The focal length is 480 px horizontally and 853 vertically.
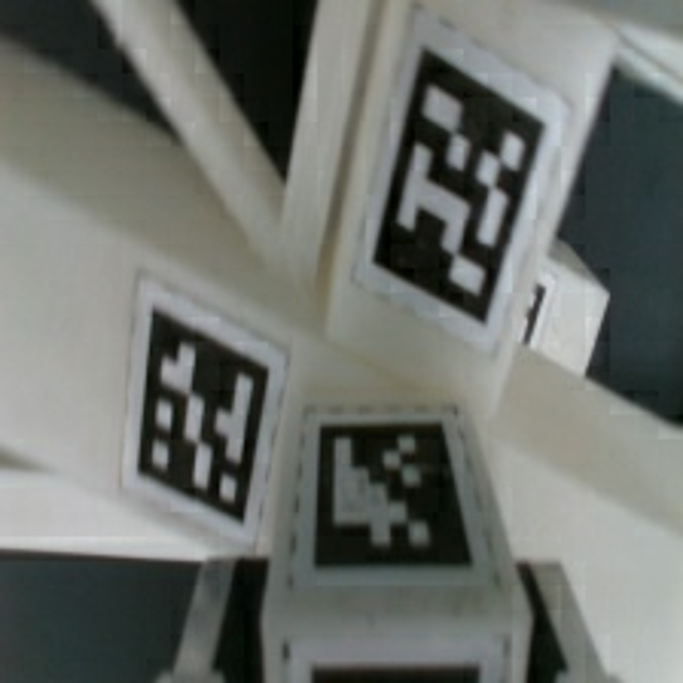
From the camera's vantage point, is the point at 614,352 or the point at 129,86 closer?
the point at 129,86

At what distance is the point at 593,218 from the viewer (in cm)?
17.7

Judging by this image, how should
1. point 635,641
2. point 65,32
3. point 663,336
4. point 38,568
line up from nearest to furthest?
point 635,641, point 65,32, point 663,336, point 38,568

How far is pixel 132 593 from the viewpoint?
0.735 feet

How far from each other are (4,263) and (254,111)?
0.316 ft

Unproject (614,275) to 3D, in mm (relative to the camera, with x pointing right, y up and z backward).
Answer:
(101, 13, -183)

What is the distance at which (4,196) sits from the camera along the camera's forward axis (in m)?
0.082

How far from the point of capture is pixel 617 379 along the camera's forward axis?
193 mm

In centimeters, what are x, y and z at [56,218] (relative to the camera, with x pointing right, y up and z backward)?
(-4.9, 1.1, -8.2)

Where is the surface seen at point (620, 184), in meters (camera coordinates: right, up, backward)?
(0.099, 0.031, -0.174)

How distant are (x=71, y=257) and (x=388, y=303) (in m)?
0.054

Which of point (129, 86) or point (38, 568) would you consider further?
point (38, 568)

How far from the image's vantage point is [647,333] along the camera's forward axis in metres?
0.188

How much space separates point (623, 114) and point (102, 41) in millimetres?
180

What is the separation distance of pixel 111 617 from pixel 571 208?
224mm

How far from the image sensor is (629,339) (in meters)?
0.189

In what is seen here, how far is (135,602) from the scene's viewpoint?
0.739 ft

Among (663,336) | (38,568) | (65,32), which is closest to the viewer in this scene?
(65,32)

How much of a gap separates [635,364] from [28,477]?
23.2 centimetres

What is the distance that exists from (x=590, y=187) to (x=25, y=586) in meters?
0.260

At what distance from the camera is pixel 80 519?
0.180m

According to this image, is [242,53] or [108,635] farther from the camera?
[108,635]

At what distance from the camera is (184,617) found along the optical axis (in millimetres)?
227
